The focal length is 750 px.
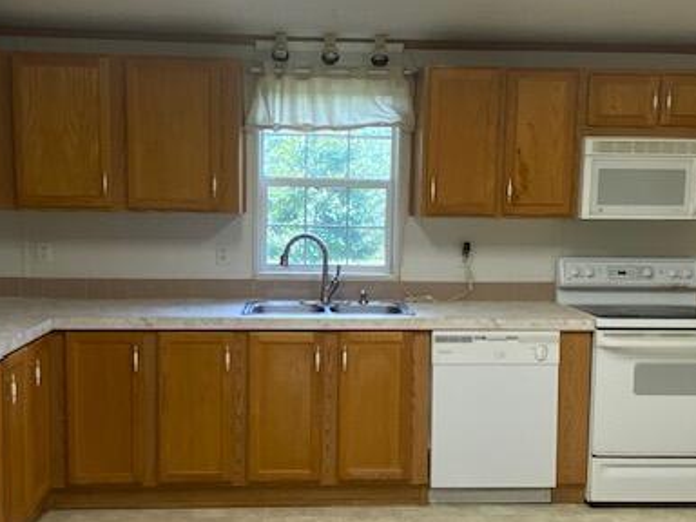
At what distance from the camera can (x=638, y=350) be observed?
3.46 meters

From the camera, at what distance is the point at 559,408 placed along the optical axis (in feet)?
11.5

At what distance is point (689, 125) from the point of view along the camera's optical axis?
3690 mm

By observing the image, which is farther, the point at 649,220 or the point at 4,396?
the point at 649,220

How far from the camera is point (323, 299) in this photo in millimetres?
3860

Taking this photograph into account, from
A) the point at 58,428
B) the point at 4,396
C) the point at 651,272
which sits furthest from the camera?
the point at 651,272

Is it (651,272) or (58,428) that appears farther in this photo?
(651,272)

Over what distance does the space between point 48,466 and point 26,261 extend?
3.72ft

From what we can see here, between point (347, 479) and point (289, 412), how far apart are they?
1.38 ft

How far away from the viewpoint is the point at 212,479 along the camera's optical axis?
3.45 m

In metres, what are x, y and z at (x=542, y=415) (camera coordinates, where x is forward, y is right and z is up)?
(3.49, 0.92, -0.73)

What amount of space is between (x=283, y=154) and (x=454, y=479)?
1866mm

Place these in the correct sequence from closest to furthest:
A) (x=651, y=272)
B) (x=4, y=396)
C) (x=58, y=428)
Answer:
(x=4, y=396) < (x=58, y=428) < (x=651, y=272)

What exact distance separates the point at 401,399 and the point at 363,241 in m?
0.95

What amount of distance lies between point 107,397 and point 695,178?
9.84 feet

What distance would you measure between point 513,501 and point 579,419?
1.64 ft

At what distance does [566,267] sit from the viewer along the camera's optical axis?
3.96 meters

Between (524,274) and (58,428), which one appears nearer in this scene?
(58,428)

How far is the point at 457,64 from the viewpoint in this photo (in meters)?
3.95

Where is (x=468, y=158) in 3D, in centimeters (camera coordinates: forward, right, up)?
(369, 59, 50)

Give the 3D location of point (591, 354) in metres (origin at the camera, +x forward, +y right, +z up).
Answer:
(3.51, 1.15, -0.44)

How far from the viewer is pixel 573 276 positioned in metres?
3.96

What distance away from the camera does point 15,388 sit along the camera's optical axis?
2887mm
